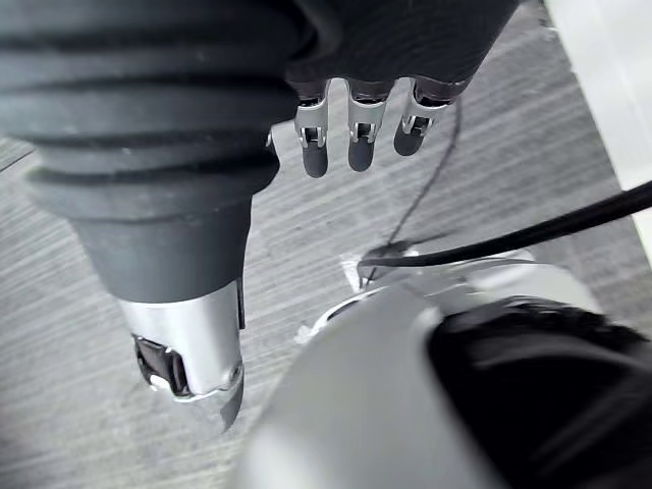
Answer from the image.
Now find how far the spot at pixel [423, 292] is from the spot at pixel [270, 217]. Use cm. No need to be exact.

60 cm

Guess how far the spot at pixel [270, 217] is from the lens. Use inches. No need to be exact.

28 in

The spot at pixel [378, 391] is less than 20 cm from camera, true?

yes

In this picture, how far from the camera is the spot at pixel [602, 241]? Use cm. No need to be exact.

56 cm

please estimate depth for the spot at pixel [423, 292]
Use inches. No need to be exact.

5 in

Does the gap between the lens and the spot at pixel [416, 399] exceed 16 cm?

no

